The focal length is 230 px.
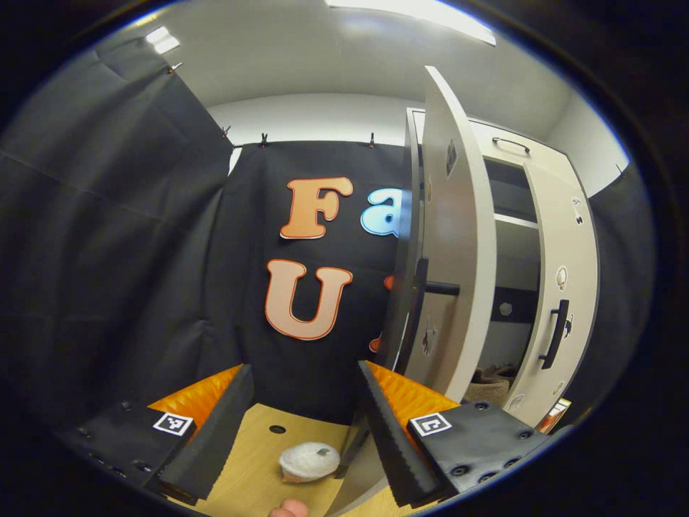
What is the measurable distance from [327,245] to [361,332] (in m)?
0.378

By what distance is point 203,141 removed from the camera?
0.653 metres

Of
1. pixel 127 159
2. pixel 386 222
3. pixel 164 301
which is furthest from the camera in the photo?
pixel 386 222

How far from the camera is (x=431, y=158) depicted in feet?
1.071

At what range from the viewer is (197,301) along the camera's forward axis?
739mm

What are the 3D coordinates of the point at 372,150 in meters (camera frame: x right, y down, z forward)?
(0.149, -0.555, 0.942)

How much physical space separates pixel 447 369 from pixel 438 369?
0.026 m

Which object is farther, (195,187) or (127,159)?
(195,187)

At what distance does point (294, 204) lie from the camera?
0.892m

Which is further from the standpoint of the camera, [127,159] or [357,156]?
[357,156]

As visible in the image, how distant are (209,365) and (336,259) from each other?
28.85 inches

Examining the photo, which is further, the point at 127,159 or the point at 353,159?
the point at 353,159

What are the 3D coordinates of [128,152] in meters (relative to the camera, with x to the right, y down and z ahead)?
(-0.525, -0.320, 0.321)

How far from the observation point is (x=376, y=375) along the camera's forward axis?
4.88 inches

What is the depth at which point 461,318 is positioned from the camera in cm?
14.5

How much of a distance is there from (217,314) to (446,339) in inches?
34.57

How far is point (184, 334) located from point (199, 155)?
2.574 ft

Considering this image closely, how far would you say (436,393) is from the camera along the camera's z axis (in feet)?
0.318

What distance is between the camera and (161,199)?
51.0cm

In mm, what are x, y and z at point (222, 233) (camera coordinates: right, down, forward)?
(-493, -122, 839)

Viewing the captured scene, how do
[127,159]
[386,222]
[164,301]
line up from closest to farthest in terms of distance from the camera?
[127,159]
[164,301]
[386,222]

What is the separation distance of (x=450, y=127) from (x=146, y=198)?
0.711 metres

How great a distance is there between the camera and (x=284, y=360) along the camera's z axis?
2.593ft
